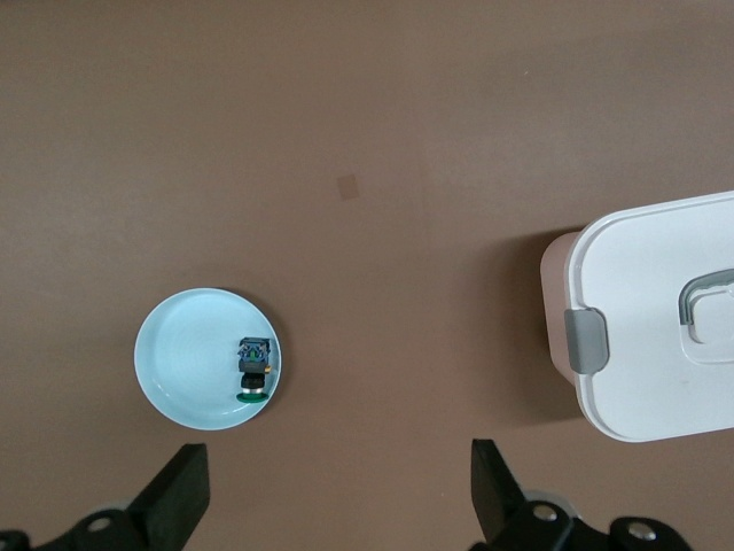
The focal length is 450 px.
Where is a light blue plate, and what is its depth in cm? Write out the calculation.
Pixel: (182, 344)
Endpoints: (134, 359), (281, 359)
Span in the image = 281 - 134 = 147 px
True span ≈ 18.5 cm
Distance from the camera = focal length × true span / span in the image = 450 × 18.5 / 147 = 56.6 cm
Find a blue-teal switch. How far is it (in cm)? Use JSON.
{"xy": [254, 367], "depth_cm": 54.9}
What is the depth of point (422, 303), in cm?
57.7
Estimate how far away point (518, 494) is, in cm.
11.5
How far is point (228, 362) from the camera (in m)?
0.576
